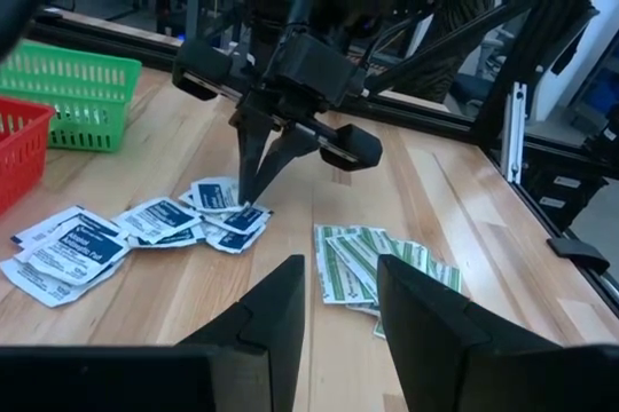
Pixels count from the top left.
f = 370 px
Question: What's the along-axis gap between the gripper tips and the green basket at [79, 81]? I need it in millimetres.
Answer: 307 millimetres

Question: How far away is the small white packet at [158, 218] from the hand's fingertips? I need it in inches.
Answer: 8.4 inches

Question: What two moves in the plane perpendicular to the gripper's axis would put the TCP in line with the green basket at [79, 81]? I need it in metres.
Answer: 0.250 metres to the left, then 0.050 metres up

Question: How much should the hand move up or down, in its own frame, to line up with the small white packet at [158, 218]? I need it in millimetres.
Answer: 46 millimetres down

